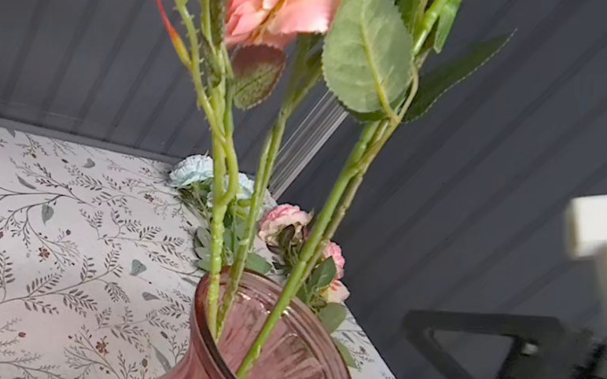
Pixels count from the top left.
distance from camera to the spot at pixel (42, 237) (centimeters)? I'd say 50.2 cm.
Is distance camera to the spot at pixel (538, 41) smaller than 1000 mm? yes
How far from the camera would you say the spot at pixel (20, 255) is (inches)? The camera is 18.2 in from the spot at pixel (20, 255).
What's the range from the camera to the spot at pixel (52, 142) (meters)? It's 0.632 m away.
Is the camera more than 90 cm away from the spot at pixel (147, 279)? no
